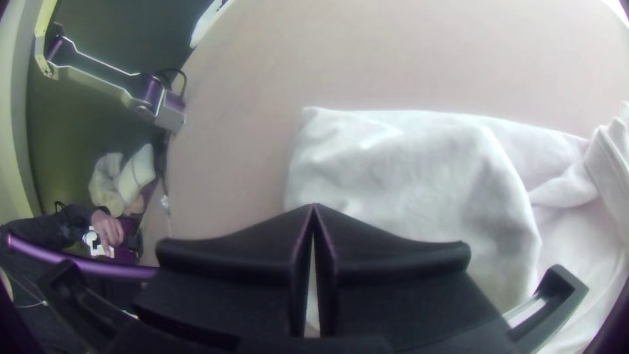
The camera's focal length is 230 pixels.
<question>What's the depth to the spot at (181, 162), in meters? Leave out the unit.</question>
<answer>0.376</answer>
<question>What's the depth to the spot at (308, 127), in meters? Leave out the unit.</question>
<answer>0.140</answer>
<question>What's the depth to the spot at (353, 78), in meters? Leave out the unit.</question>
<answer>0.199</answer>
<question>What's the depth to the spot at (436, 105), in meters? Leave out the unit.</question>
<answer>0.148</answer>
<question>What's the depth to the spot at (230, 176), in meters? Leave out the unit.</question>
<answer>0.264</answer>
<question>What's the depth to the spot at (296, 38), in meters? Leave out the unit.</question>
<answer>0.270</answer>
